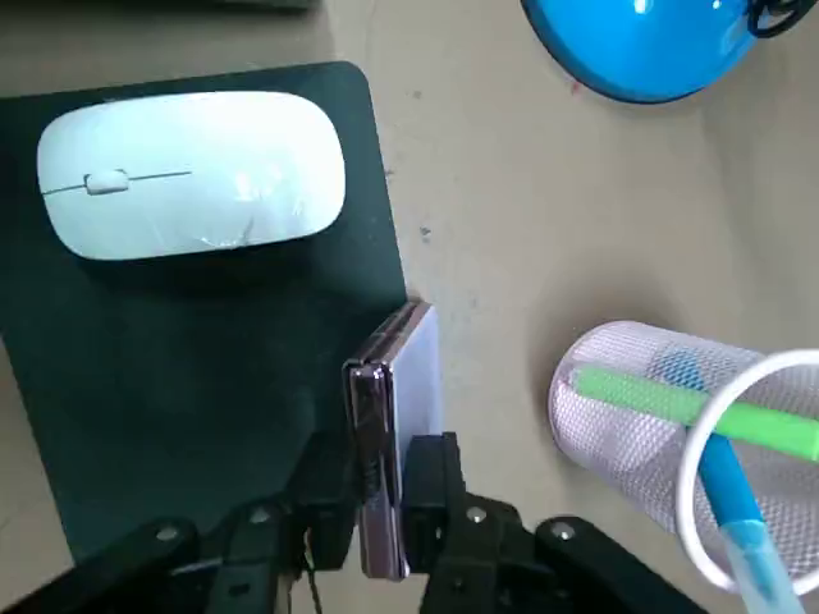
[INFO] the white mouse - width: 0.06 m.
[INFO] length (the white mouse): 0.11 m.
[INFO] the white mouse z distance from camera: 0.18 m.
